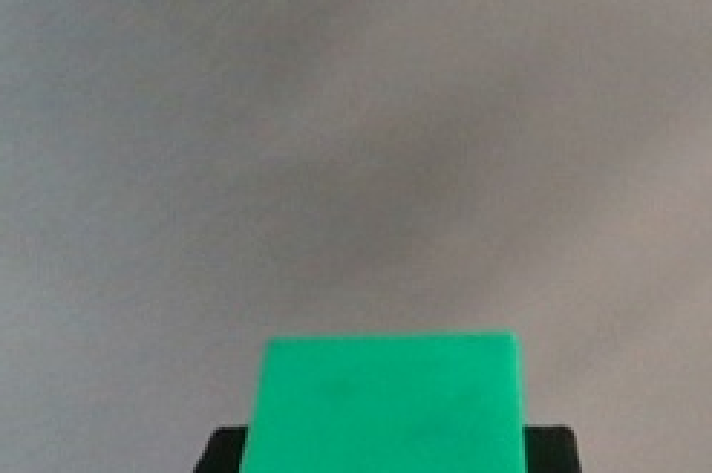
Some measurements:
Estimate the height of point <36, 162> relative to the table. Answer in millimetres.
0 millimetres
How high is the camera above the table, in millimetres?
194 millimetres
